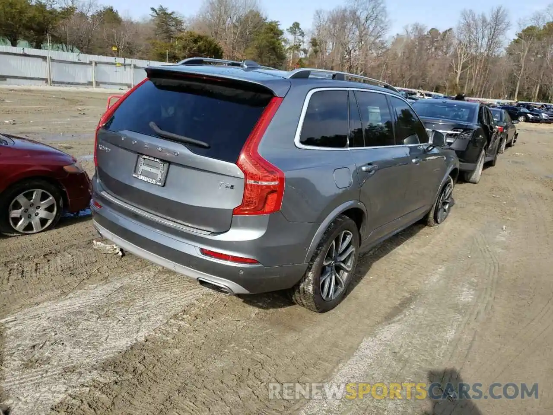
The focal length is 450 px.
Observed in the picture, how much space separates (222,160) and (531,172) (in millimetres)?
12074

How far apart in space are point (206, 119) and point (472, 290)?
3213 mm

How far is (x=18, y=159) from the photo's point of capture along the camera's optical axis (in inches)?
182

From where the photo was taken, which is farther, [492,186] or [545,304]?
[492,186]

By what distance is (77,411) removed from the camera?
2.54 meters

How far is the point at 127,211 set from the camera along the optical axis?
343 cm

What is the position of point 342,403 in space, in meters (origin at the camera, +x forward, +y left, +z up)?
(2.85, -0.42, -1.24)

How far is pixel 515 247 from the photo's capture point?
19.7ft

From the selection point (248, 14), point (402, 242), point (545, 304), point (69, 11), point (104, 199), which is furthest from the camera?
point (248, 14)

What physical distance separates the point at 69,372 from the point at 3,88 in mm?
27424

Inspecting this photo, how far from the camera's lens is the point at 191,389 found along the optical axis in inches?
110

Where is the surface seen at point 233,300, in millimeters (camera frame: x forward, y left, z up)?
(3938, 375, -812)

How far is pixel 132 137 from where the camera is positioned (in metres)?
3.37

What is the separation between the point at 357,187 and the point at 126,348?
2160 millimetres

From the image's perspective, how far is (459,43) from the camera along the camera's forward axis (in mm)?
77062

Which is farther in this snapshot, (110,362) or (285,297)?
(285,297)

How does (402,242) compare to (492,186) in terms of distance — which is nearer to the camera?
(402,242)

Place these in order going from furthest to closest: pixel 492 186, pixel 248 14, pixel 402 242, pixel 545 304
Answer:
pixel 248 14 > pixel 492 186 > pixel 402 242 > pixel 545 304

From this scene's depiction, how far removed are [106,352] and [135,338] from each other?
233 millimetres

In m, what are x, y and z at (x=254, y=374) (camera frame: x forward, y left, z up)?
(3.01, 0.15, -1.11)

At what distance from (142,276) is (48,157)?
1.86 meters

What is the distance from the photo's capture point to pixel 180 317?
3.57 m

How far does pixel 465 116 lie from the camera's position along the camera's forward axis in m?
9.70
